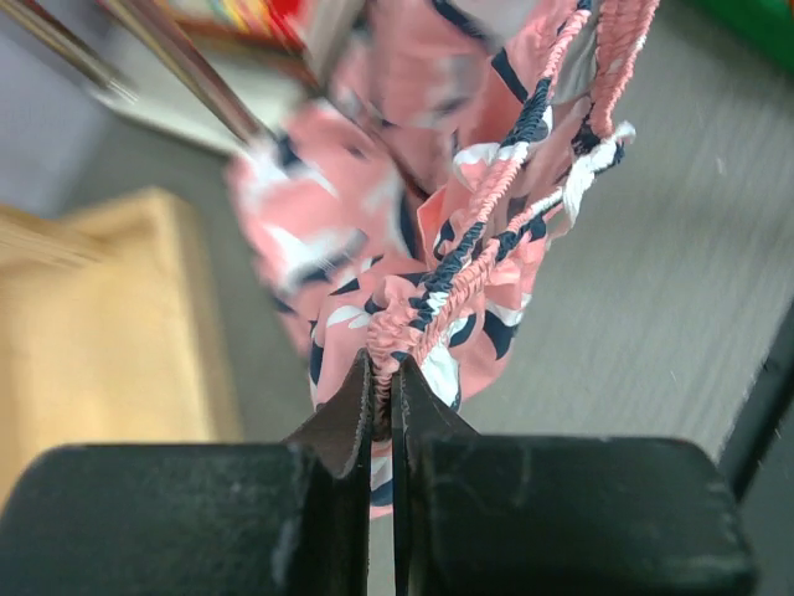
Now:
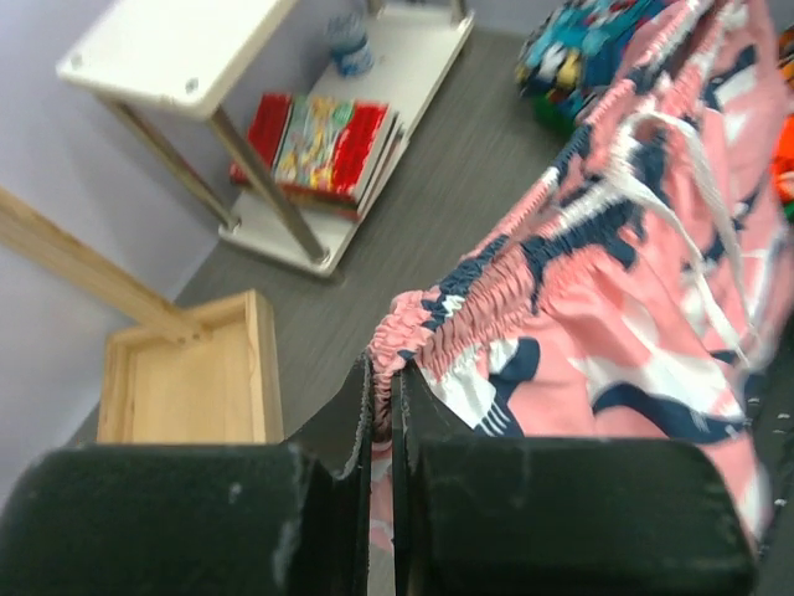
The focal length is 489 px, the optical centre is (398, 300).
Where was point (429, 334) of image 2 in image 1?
moved
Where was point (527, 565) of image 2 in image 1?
on the gripper
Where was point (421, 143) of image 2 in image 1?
out of view
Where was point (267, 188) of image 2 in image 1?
[142, 21]
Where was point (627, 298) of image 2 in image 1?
out of view
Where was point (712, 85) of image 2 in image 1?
out of view
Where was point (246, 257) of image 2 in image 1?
[143, 132]
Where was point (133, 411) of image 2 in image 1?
[15, 358]
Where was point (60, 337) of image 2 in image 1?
out of view
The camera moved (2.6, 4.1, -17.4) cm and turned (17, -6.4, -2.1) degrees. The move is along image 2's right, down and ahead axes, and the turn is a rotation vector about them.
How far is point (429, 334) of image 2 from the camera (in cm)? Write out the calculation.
Same point in image 1: it moved, so can't triangulate
Depth: about 13.7 cm
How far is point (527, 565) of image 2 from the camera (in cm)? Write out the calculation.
Same point in image 1: it moves with the camera, so can't triangulate
Depth: about 3.0 cm
